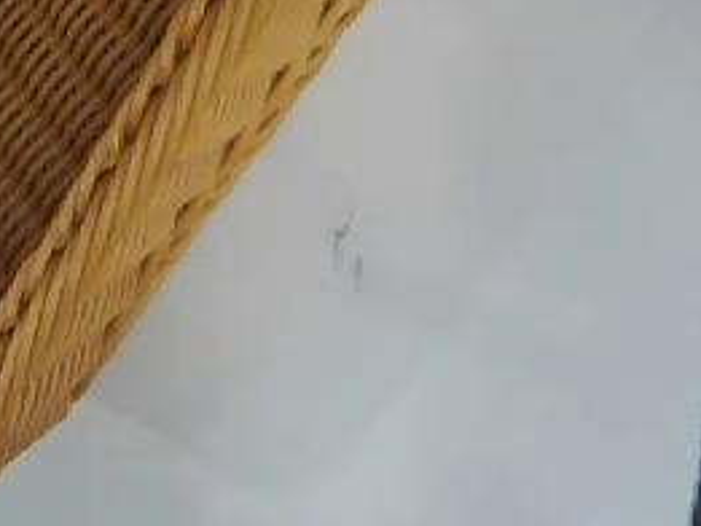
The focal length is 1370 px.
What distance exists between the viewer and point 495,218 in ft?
1.072

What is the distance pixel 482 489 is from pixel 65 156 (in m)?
0.149

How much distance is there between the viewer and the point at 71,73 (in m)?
0.387

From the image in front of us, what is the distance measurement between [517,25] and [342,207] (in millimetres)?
64

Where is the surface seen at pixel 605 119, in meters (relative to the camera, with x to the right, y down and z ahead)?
(0.056, -0.032, 0.312)

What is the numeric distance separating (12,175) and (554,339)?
0.170 metres

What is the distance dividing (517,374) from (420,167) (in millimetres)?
53

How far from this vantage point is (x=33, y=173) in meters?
0.396

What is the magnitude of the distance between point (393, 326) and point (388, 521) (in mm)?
47

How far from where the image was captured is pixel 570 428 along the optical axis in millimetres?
320

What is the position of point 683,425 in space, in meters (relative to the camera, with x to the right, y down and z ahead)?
(0.069, 0.033, 0.308)

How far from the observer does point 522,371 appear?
325mm

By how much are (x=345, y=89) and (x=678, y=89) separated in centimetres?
8.2

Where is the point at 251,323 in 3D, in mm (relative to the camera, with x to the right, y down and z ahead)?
(-26, 16, 363)

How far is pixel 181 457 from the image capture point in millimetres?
376

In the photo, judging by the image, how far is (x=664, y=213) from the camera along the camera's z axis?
30.7cm

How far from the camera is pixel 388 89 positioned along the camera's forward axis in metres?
0.339

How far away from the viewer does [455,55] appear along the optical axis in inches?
12.99
